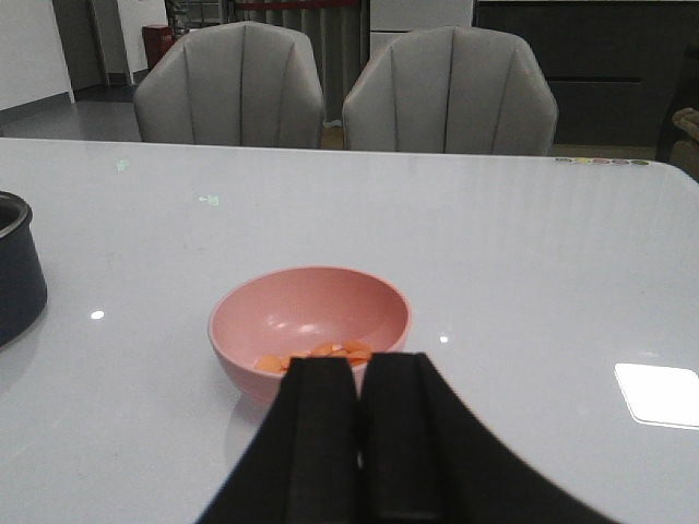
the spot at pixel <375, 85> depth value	123.4 centimeters.
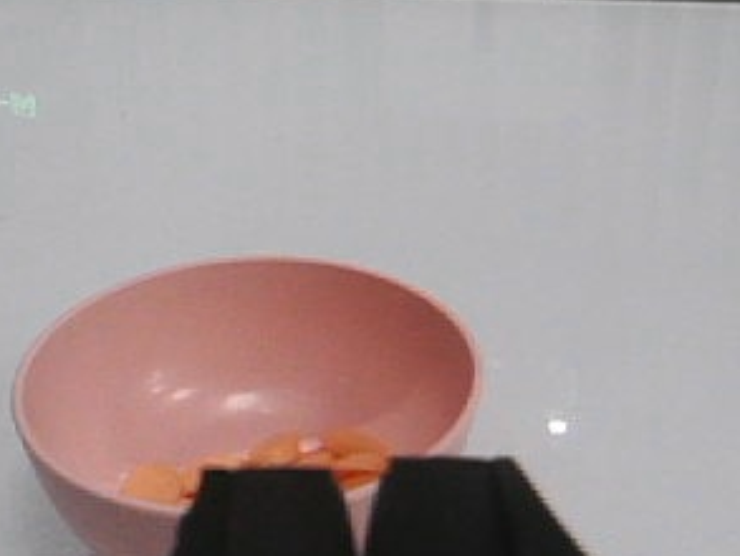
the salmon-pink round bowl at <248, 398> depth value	43.0 centimeters.
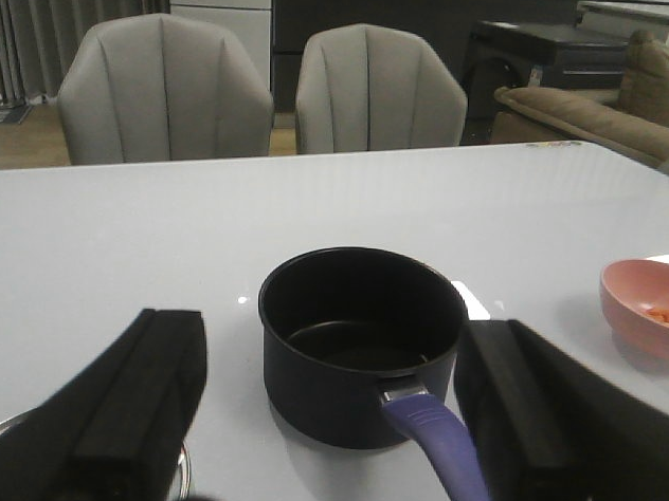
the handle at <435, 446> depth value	29.3 centimeters.
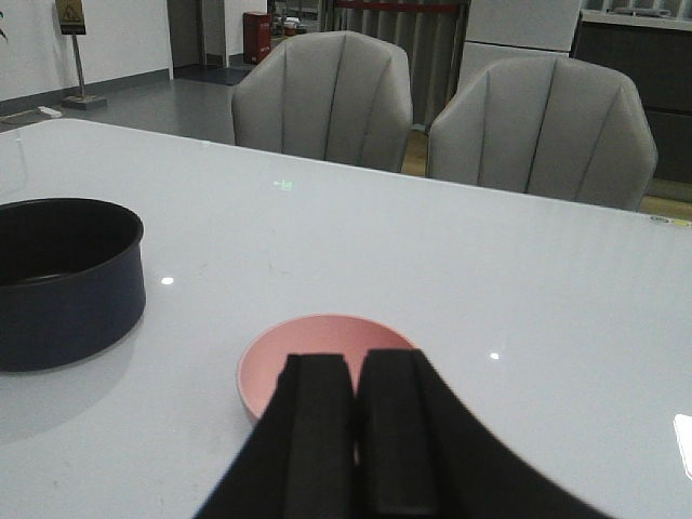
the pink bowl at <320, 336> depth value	43.6 centimeters.
